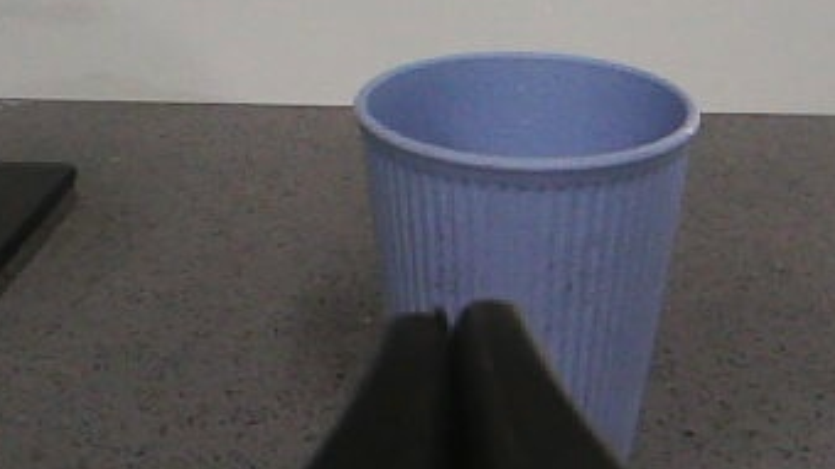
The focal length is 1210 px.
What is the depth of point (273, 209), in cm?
49.0
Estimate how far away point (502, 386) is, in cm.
9.1
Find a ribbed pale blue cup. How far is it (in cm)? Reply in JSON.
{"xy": [521, 168], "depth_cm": 25.2}
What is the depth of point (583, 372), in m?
0.277
